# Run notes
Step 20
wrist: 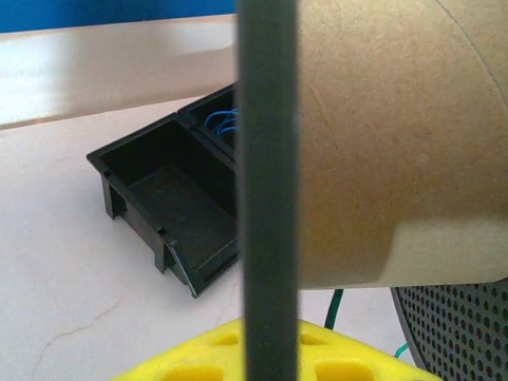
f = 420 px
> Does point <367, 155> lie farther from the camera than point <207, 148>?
No.
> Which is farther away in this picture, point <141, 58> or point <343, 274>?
Point <141, 58>.
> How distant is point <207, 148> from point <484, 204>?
About 40.8 centimeters.
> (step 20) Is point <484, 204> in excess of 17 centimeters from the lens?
No.
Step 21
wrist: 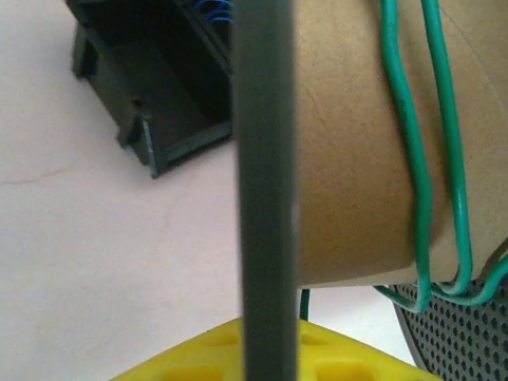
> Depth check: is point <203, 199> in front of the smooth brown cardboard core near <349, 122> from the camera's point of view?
No.
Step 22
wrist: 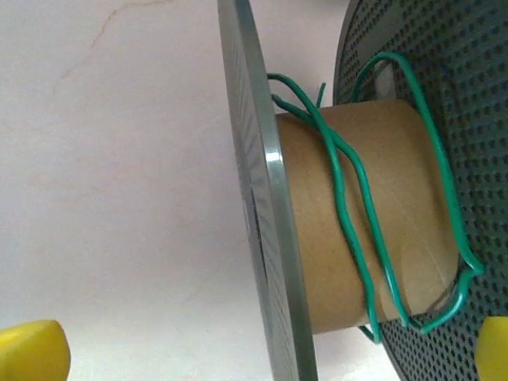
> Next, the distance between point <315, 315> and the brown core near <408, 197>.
About 4.8 centimeters.
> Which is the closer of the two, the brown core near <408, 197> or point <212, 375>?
The brown core near <408, 197>.
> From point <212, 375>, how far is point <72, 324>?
About 9.4 centimeters.
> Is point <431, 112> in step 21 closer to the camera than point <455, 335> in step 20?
Yes.
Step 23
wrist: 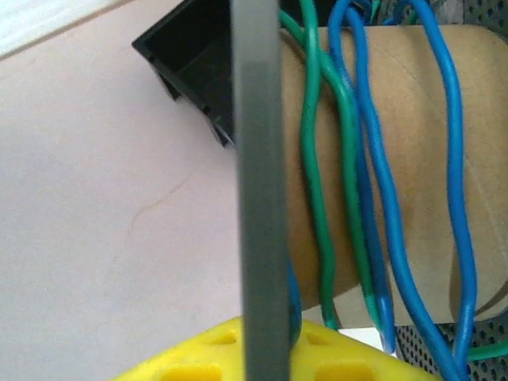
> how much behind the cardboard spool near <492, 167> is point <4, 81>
About 46.0 centimeters.
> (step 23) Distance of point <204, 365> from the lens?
About 7.3 centimeters.
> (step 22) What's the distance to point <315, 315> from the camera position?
About 13.5 centimeters.
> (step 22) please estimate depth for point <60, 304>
About 26.2 centimeters.
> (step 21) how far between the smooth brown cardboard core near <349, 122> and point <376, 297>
About 47.2 centimeters.
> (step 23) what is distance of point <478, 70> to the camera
About 9.8 centimeters.
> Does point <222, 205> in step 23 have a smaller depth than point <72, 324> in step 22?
No.
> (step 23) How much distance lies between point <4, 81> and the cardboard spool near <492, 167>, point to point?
About 61.6 centimeters.
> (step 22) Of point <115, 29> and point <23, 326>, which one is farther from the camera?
Point <115, 29>.
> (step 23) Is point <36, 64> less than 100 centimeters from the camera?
Yes.
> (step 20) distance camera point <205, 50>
About 59.4 centimeters.
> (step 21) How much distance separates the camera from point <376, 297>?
About 50.6 centimeters.
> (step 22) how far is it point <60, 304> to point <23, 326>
About 19.2 centimeters.
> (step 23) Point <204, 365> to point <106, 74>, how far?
About 52.5 centimeters.
